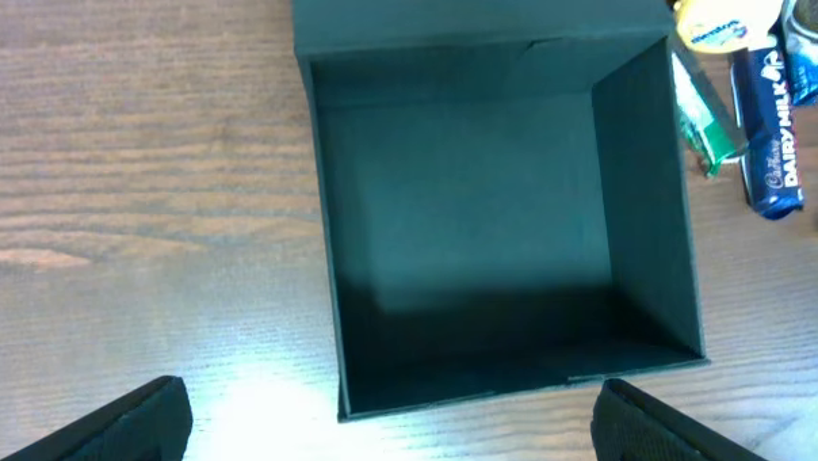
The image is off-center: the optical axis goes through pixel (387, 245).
**How far is the blue packet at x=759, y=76 from the closed-fingertip point along each camera axis (x right, y down, z forward)? Report x, y, z in cm, measured from the fingertips.**
(26.2, -15.2, 21.0)

